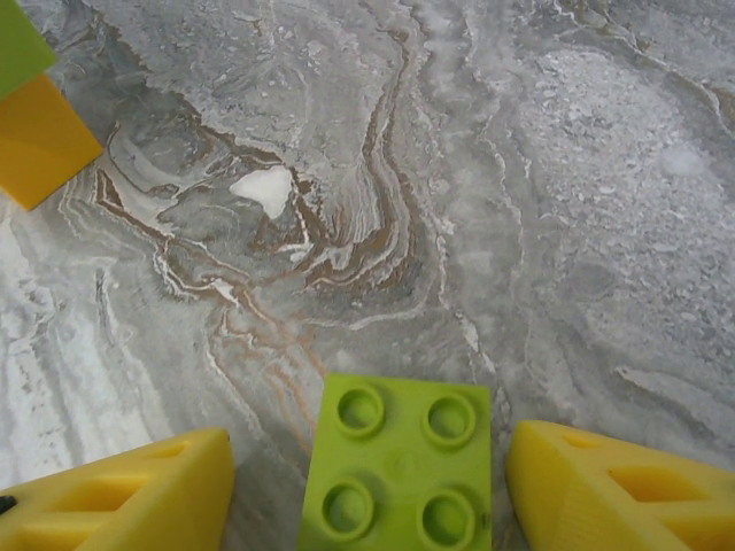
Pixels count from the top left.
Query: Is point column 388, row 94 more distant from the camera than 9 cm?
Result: yes
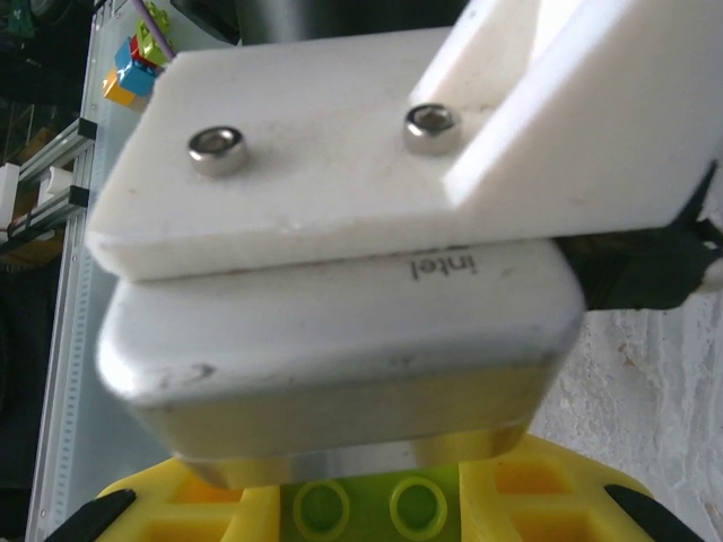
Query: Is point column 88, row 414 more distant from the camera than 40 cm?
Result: yes
